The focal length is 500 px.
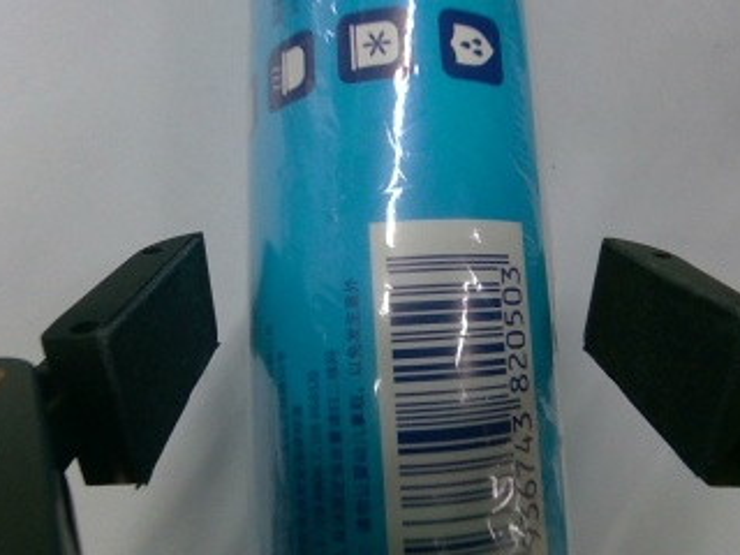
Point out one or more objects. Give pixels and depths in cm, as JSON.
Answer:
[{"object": "blue roll", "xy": [403, 278], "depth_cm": 7.2}]

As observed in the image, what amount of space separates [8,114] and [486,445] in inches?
5.64

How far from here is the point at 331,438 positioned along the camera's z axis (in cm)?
7.2

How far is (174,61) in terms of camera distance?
0.135 m

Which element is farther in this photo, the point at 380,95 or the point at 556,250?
the point at 556,250

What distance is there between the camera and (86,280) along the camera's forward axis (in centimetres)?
12.7

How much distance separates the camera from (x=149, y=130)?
0.435 ft

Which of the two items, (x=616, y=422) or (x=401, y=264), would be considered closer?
(x=401, y=264)

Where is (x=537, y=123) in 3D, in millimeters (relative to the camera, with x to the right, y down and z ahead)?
(46, -43, 139)

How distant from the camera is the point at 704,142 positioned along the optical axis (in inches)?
5.56

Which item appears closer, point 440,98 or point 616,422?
point 440,98

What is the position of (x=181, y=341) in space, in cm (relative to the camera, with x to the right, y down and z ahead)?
(-3.3, 1.1, 8.9)

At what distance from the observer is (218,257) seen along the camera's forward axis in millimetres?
129

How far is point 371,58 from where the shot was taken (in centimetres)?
7.7

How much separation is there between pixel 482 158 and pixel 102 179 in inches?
4.03

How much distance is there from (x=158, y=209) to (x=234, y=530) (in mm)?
83

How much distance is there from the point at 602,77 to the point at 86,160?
143 mm

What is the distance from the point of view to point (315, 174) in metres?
0.077
